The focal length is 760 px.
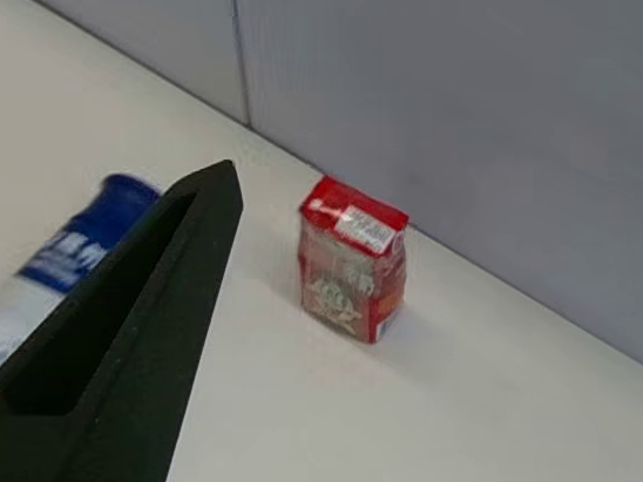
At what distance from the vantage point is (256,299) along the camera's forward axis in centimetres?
43.6

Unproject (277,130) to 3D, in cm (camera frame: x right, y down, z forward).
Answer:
(-2.6, -7.0, 48.8)

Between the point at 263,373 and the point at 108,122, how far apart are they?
205mm

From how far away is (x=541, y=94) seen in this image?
1.046ft

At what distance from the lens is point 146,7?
488 millimetres

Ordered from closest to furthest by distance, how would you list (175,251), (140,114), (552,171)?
(175,251), (552,171), (140,114)

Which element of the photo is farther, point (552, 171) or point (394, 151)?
point (394, 151)

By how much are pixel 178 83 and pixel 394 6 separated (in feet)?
0.734

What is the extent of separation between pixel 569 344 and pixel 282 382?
0.524 ft

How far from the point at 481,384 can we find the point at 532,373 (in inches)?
1.15

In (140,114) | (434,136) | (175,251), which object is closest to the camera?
(175,251)

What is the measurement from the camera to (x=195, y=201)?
117 millimetres

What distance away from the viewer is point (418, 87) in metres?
0.371

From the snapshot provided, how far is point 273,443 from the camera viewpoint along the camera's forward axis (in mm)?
391

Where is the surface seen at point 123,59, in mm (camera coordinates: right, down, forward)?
(-132, -125, 546)

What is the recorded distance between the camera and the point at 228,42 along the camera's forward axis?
1.490 feet

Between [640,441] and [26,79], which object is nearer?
[640,441]

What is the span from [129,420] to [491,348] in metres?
0.346

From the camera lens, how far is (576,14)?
27.8cm

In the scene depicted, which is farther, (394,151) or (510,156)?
(394,151)

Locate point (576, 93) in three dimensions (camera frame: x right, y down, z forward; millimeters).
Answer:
(107, -62, 304)

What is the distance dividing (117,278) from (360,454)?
0.304 metres

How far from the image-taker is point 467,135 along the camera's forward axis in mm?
371
